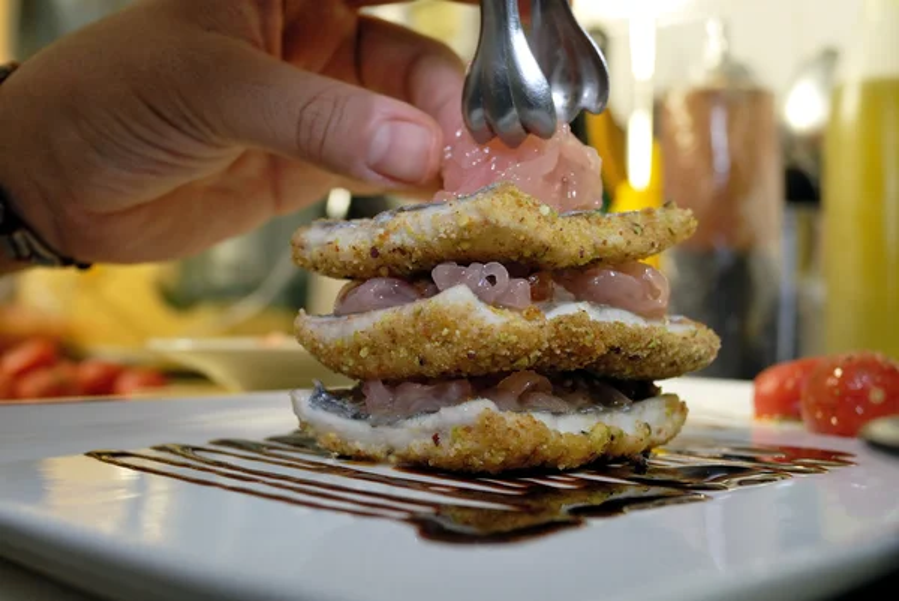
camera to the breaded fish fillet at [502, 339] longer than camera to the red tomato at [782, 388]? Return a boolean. false
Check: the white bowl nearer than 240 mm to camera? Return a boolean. false
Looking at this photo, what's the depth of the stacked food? 326 mm
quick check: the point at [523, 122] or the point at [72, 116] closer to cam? the point at [523, 122]
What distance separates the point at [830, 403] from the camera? 395 mm
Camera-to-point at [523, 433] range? 325 mm
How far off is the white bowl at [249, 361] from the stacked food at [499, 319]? 222 mm
